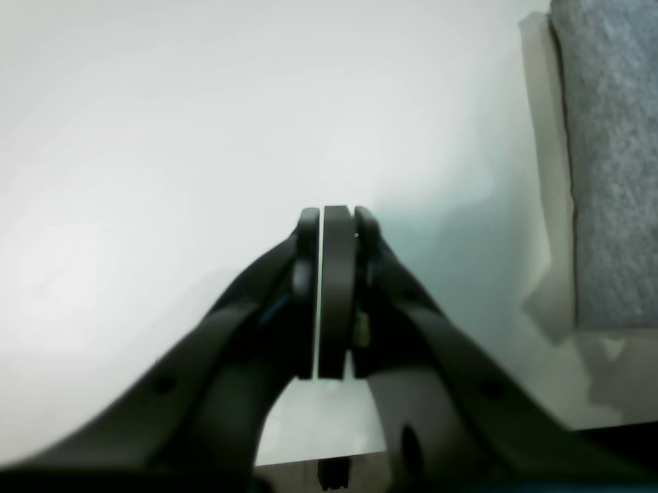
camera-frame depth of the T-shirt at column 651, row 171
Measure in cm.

Somewhere near 18.4 centimetres.

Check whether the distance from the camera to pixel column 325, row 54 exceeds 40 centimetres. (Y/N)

N

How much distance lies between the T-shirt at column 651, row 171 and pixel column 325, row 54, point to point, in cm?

~16.5 centimetres

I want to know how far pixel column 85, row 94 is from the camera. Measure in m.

Somewhere near 0.171 metres.

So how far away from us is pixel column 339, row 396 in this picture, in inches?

The depth is 7.7 inches.

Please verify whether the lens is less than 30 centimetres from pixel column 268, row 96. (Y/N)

Y

